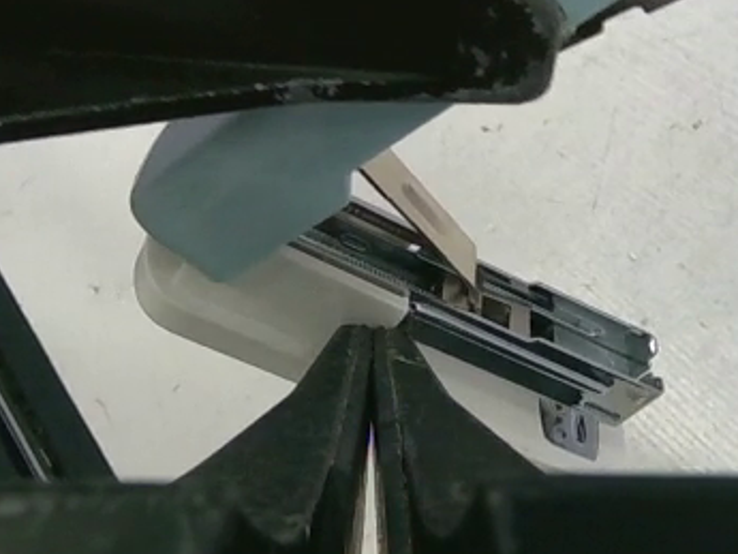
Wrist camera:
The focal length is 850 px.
(1) whats closer to the camera the metal staple magazine at (533, 334) or point (681, 48)
Solution: metal staple magazine at (533, 334)
(2) Is point (232, 371) at a shallower depth than point (422, 108)?
Solution: no
(3) From where this photo was taken, how far away is point (396, 31) in inches? A rough figure will do. Number only.
Solution: 4
(4) Tell me how far into the scene point (336, 84) sits, measured from the camera. Give it in inches. A rough figure will do. Number only.
Solution: 4
(5) distance from the metal staple magazine at (533, 334) to point (232, 371) in inches? A rough figure will do. Number only.
Solution: 8
(6) What distance is point (152, 56) from the camera at in inches? A rough figure will do. Number only.
Solution: 4
(7) Compute the depth of point (446, 93) in camera coordinates. Give it in inches. A rough figure will do. Number only.
Solution: 4
